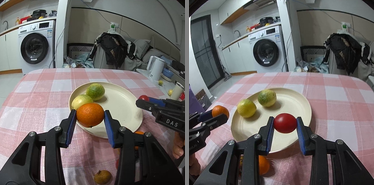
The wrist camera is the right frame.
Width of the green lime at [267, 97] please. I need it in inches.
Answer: Around 2 inches, I'd say.
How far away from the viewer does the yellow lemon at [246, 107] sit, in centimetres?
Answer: 21 centimetres or so.
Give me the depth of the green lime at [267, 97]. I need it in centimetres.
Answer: Depth: 23 centimetres.
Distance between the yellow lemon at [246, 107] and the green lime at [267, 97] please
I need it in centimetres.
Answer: About 6 centimetres.
